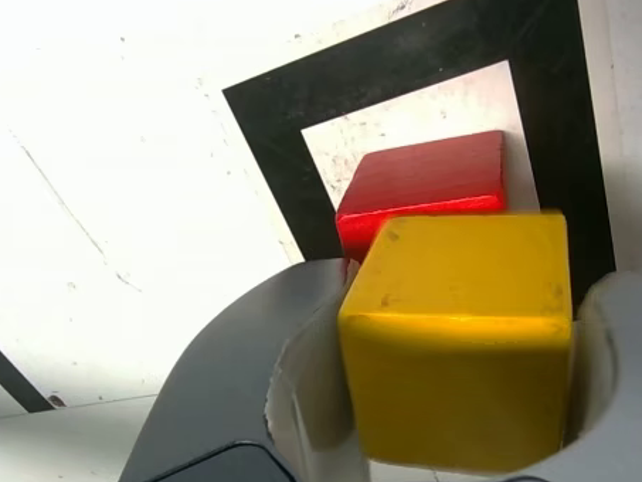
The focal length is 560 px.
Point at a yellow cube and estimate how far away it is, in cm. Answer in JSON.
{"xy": [458, 309], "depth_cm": 9.5}
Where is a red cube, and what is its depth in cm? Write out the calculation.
Pixel: (448, 175)
Edge pixels: (336, 217), (502, 159)
Span in the image = √((502 - 336)² + (217 - 159)²) = 176 px
Actual span ≈ 4.4 cm
Distance from the camera = focal length × actual span / span in the image = 560 × 4.4 / 176 = 14.0 cm
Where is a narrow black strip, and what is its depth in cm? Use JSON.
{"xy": [13, 379], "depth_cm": 27.4}
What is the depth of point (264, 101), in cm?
16.2
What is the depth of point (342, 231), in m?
0.137
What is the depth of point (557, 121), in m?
0.149
